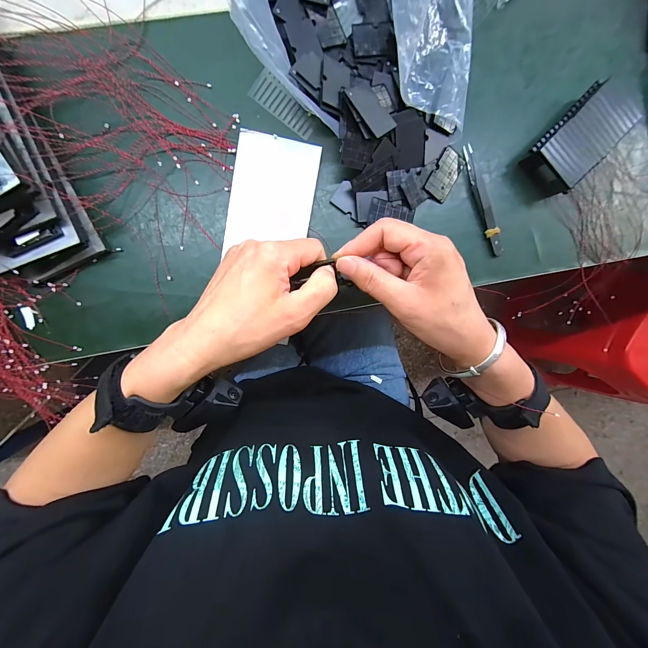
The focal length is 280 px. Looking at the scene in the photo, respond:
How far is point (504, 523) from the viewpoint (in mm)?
223

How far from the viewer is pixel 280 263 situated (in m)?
0.189

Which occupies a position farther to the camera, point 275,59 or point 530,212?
point 530,212

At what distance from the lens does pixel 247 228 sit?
0.284 metres

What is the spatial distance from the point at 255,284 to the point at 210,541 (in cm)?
18.5

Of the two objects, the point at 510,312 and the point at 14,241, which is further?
the point at 510,312

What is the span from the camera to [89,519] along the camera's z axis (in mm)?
211

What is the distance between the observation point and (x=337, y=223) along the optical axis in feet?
0.968

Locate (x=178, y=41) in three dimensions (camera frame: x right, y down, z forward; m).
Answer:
(-0.140, -0.272, 0.271)

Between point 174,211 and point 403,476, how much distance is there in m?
0.328

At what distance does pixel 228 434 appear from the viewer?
0.290 m

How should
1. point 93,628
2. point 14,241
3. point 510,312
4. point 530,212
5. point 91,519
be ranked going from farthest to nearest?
point 510,312 > point 530,212 > point 14,241 > point 91,519 > point 93,628

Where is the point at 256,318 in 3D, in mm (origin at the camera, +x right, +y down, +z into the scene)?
(-44, -4, 183)

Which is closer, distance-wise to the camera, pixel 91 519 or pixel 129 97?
pixel 91 519

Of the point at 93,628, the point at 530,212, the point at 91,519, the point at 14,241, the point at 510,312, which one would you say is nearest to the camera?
the point at 93,628

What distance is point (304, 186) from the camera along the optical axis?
0.285 meters

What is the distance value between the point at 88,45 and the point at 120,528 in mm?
412

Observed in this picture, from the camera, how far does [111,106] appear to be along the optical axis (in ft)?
0.862

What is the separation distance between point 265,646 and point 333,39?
18.25 inches

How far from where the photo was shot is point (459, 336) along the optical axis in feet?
0.654

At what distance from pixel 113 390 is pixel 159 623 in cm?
14.1

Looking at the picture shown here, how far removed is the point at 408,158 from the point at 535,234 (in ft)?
0.541

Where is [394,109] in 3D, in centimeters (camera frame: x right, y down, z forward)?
(6.7, -20.5, 26.8)
